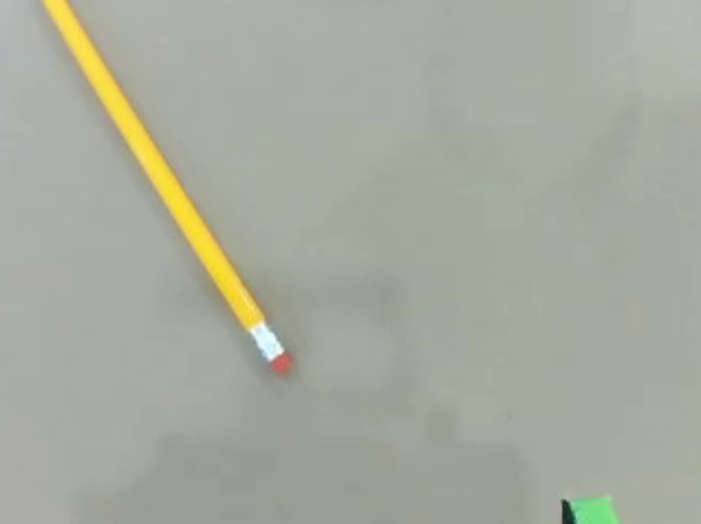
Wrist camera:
how far away is the yellow pencil at pixel (153,166) from pixel (67,285)
5.3 centimetres

Under 10 centimetres from the camera, the yellow pencil at pixel (153,166)?
Nope

what depth is pixel (424,470) at
27.7 centimetres

how far away is pixel (166,437) from the camera in this shot
27.3 centimetres

